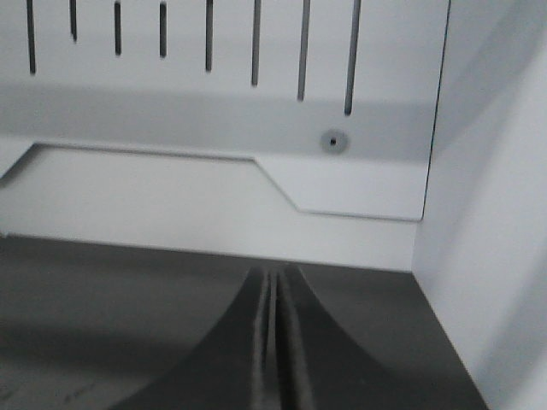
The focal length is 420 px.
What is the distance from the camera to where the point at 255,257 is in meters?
0.98

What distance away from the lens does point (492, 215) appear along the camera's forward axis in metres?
0.58

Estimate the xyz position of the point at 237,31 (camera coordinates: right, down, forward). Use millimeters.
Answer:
(-73, -330, 870)

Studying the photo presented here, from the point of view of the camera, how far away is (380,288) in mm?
861

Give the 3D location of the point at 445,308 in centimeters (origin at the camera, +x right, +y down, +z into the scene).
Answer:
(29.4, 20.0, 72.2)

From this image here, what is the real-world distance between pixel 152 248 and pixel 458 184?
0.68 meters

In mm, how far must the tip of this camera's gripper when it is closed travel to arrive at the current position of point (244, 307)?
30

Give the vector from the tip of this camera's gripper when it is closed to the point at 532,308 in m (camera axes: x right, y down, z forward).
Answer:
(0.282, 0.098, 0.343)

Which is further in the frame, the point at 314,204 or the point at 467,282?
the point at 314,204

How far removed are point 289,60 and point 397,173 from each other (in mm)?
328

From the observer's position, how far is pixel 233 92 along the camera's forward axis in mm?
895

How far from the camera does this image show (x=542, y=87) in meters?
0.48

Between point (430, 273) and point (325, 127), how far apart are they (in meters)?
0.36

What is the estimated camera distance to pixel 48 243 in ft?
3.29

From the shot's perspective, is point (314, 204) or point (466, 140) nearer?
point (466, 140)

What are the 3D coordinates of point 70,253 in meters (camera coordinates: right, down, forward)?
(-0.452, 0.138, 0.950)

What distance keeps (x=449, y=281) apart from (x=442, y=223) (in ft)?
0.38

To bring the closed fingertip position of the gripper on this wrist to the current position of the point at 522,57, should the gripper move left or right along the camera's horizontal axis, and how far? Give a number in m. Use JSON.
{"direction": "right", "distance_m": 0.312}

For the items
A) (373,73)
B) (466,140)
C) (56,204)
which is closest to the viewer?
(466,140)

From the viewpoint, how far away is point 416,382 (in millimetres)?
571

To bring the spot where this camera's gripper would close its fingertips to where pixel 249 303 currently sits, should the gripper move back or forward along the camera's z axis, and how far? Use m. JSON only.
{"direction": "back", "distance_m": 0.028}

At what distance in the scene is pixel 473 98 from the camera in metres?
0.68

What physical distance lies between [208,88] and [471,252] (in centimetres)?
59.6

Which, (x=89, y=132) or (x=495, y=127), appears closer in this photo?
(x=495, y=127)

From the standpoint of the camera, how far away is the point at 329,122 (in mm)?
884

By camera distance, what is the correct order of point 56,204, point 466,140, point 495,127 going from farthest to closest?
point 56,204 > point 466,140 > point 495,127

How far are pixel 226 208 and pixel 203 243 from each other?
0.10 meters
